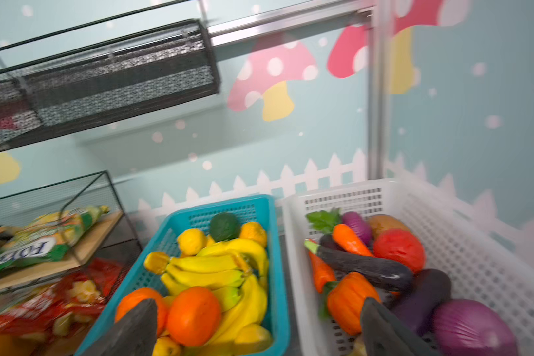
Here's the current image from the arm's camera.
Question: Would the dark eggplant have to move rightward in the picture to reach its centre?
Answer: No

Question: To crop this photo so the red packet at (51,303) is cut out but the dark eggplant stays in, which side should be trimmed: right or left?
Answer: Left

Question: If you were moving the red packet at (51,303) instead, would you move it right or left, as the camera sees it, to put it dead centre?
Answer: Right

